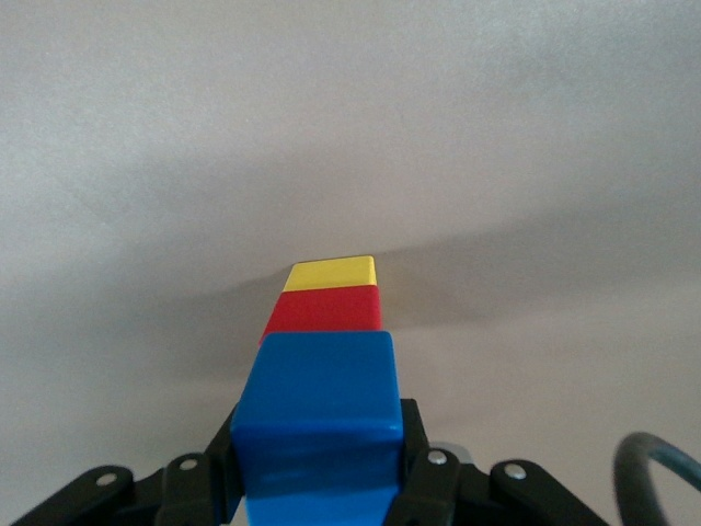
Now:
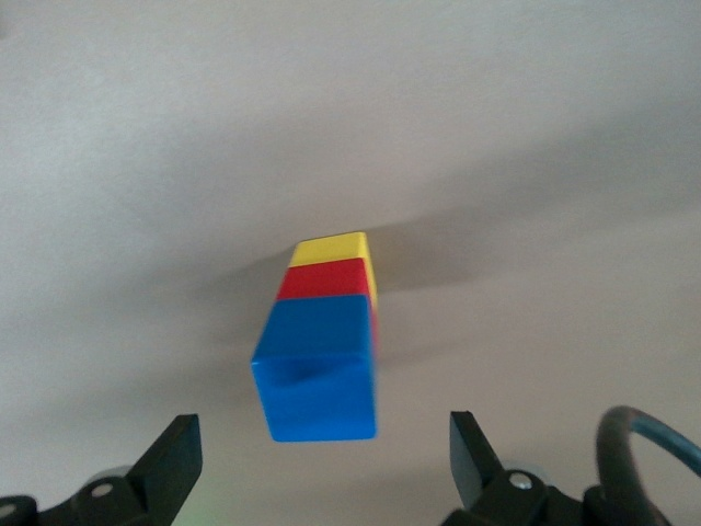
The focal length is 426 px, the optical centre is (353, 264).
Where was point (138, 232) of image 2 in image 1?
[101, 239]
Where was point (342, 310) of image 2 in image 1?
[356, 353]
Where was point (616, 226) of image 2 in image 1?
[663, 268]
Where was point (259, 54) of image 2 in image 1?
[267, 35]
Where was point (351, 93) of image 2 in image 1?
[372, 91]
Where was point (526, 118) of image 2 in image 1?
[573, 136]
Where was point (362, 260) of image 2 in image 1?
[374, 288]
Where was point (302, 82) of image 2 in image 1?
[316, 73]
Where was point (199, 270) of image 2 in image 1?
[172, 289]
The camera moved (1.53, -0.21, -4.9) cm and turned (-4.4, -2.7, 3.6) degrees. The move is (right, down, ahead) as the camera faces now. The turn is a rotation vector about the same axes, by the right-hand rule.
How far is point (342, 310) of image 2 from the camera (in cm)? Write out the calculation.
Same point in image 1: (356, 353)
Lens distortion: small
Without the rotation = (356, 353) rotated by (4.4, 2.7, -3.6) degrees = (380, 318)
Shift in x = 380 - 342 = 38 px
Pixels from centre = 380 - 353 = 27 px
Depth = (focal length * move right - pixels from centre * move ahead) / shift = (426 * 1.53 - 27 * (-4.9)) / 38 = (651.78 - (-132.3)) / 38 = 784.08 / 38 = 20.6 cm
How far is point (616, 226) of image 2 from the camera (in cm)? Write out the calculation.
Same point in image 1: (663, 268)
Lens distortion: small
Without the rotation = (663, 268) rotated by (4.4, 2.7, -3.6) degrees = (695, 214)
Shift in x = 695 - 616 = 79 px
Pixels from centre = 695 - 353 = 342 px
Depth = (focal length * move right - pixels from centre * move ahead) / shift = (426 * 1.53 - 342 * (-4.9)) / 79 = (651.78 - (-1675.8)) / 79 = 2327.58 / 79 = 29.5 cm
